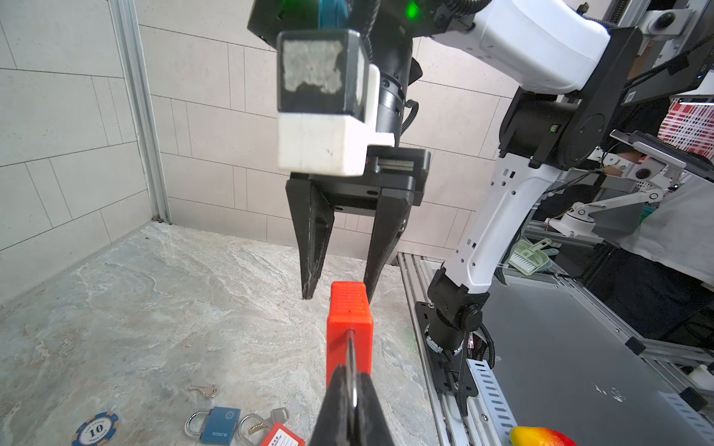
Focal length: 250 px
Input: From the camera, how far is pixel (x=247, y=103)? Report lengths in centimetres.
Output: 62.6 centimetres
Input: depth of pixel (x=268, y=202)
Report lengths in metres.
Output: 0.736 metres
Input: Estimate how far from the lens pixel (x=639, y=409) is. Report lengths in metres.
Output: 0.446 metres
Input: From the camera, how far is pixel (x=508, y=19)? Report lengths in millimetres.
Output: 202 millimetres
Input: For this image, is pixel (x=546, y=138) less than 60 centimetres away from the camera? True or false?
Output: True
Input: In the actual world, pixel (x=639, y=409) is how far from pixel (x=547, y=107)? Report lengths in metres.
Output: 0.540 metres
